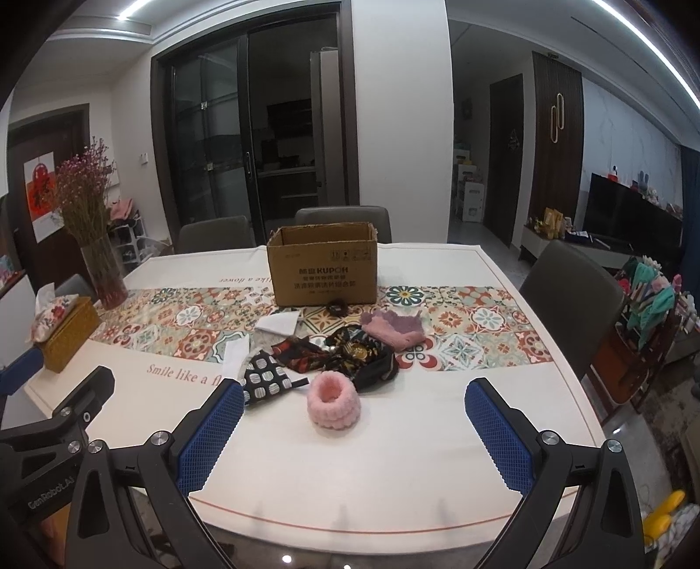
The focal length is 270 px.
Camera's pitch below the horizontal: 29 degrees
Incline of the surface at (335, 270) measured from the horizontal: 88 degrees
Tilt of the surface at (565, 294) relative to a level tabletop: 63 degrees
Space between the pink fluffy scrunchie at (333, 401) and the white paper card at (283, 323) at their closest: 157 millimetres
